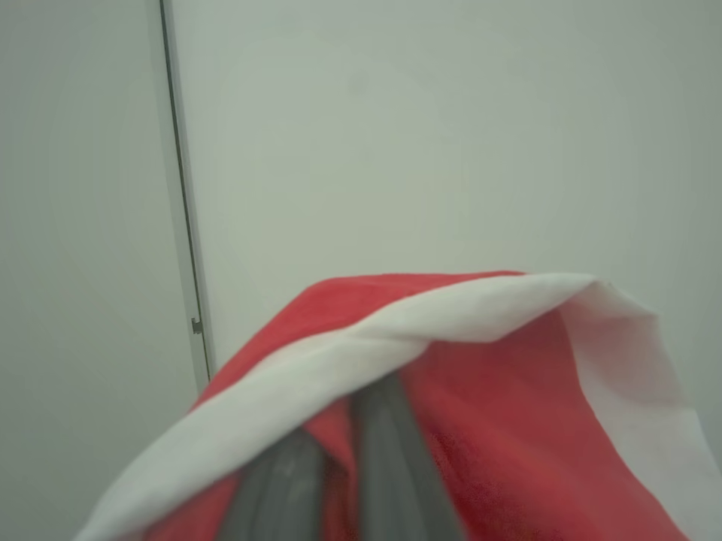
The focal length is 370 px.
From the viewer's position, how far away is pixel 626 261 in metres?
0.390

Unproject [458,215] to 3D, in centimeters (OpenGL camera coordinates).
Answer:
(12.2, 6.9, -47.4)

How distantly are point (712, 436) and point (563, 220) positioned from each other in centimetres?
27.4

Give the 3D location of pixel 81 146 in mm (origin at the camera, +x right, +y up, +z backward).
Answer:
(-404, 179, -537)

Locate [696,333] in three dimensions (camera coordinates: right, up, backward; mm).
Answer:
(338, -63, -360)

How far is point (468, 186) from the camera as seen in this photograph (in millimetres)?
465

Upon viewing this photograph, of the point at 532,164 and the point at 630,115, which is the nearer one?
the point at 630,115

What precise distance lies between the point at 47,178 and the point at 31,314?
198 mm

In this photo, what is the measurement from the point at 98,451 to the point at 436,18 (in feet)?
2.648

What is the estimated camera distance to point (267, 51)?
0.542 metres

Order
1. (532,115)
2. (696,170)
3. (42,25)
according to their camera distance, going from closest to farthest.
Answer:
(696,170), (532,115), (42,25)

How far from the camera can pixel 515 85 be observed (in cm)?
42.9

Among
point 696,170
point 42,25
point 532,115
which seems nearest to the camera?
point 696,170

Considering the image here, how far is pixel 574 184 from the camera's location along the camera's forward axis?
1.345ft

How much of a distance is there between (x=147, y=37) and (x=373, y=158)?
39.7 centimetres

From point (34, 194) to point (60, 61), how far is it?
0.611ft

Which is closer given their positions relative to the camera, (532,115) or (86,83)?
(532,115)

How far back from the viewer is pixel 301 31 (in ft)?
1.687

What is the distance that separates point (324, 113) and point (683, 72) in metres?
0.389

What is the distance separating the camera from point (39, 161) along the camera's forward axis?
0.512 metres

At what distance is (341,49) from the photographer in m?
0.494

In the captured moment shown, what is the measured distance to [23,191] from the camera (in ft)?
1.659

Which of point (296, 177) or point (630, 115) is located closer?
point (630, 115)
